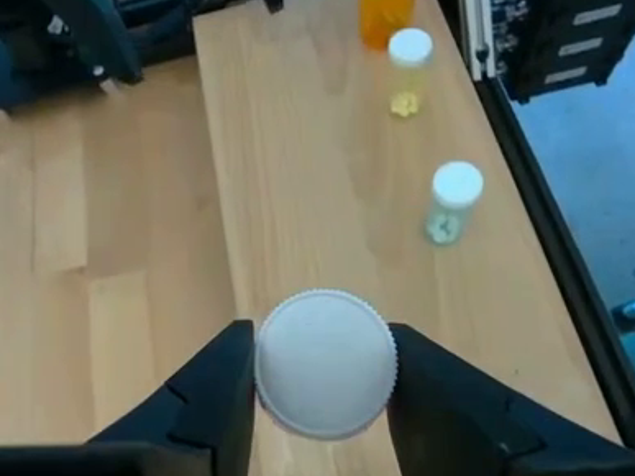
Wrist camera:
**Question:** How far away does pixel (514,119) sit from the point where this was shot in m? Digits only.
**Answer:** 0.434

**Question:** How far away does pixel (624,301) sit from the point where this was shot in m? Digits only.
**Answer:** 1.199

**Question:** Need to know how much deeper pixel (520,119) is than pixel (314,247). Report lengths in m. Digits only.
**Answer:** 1.057

